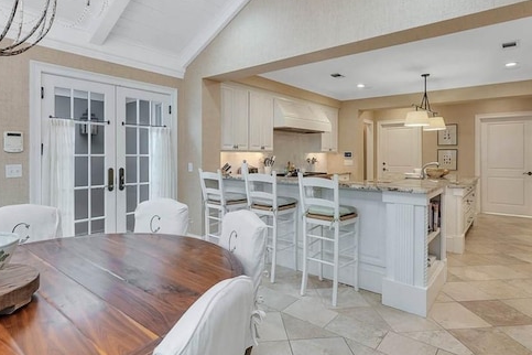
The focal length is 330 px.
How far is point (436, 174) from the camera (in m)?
4.900
